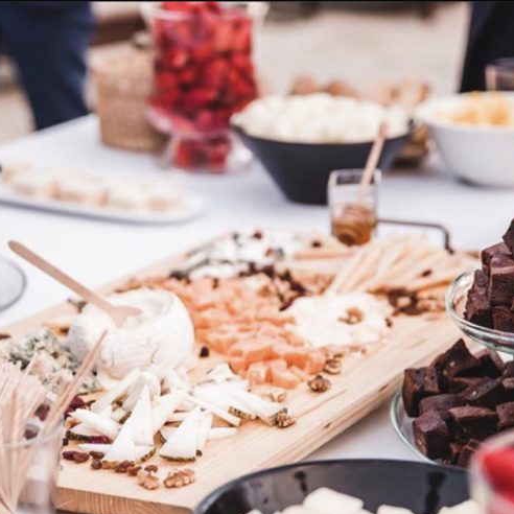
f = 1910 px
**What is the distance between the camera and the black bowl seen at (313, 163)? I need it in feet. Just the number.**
8.0

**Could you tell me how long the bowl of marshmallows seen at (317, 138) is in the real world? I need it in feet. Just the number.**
0.7

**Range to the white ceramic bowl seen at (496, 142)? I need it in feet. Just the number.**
8.2

